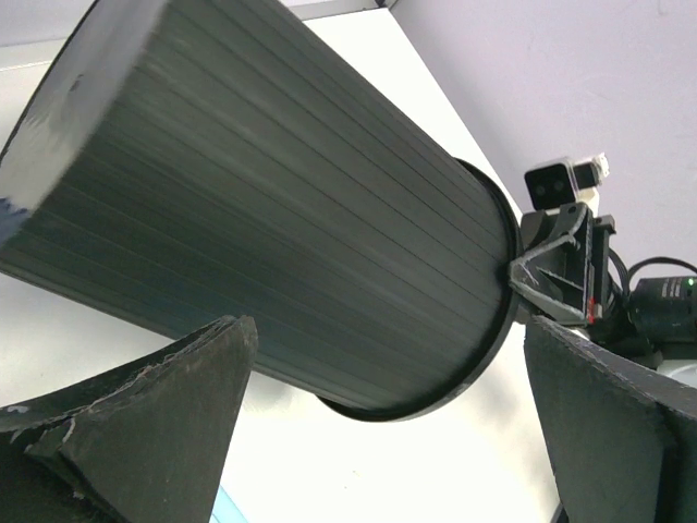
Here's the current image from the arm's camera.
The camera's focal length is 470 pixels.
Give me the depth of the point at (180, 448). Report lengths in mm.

105 mm

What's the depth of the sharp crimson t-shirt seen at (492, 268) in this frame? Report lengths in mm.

not in view

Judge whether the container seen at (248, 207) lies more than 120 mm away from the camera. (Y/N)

Y

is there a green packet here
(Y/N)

N

